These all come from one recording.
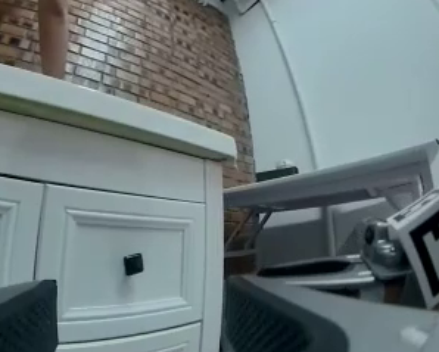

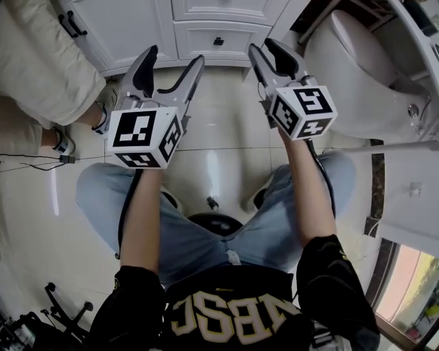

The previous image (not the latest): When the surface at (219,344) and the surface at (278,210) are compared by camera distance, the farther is the surface at (278,210).
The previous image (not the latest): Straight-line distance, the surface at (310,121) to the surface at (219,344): 3.9 feet.
